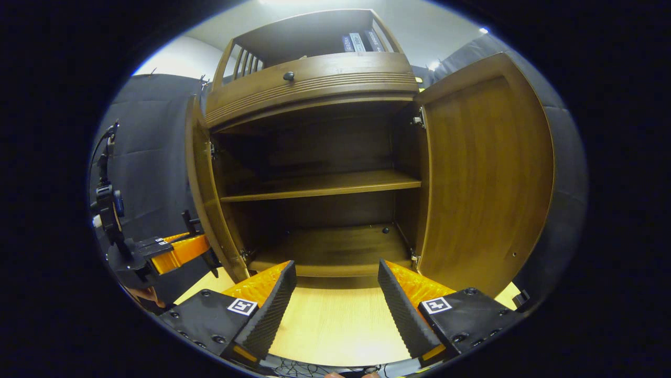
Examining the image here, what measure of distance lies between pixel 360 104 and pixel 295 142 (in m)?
0.18

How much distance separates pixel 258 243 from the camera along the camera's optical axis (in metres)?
0.25

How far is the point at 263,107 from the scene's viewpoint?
0.13m

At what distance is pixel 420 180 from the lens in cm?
15.2

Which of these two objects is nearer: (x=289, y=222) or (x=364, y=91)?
(x=364, y=91)

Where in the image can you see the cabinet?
[314, 209]

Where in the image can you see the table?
(335, 320)

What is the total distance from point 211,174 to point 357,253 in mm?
234

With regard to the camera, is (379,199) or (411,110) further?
(379,199)

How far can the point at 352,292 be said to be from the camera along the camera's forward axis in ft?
0.66

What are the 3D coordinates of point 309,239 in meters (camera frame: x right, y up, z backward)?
(-0.049, -0.095, -0.293)

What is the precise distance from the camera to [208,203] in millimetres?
155

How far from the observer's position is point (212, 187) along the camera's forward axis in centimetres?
16.3

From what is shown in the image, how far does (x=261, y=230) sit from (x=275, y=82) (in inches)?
10.17

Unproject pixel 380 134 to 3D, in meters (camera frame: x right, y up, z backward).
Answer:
(0.077, 0.119, -0.275)

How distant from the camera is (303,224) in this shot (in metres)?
0.34

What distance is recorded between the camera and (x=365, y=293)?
0.19 meters

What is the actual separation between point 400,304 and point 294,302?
0.18 meters

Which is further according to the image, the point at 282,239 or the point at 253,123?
the point at 282,239
